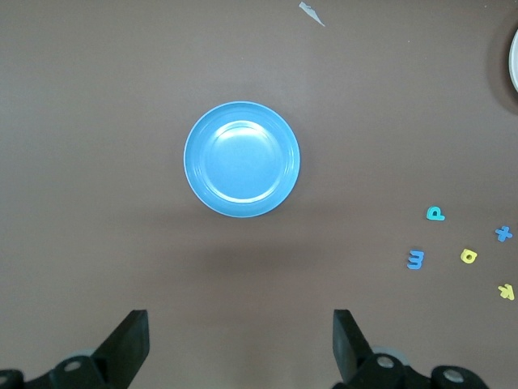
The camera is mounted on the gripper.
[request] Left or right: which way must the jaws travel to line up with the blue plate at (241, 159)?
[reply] left
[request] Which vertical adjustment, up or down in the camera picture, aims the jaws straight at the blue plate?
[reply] up
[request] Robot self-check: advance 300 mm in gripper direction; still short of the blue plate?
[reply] yes
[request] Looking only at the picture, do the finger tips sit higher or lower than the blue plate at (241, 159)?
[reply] lower
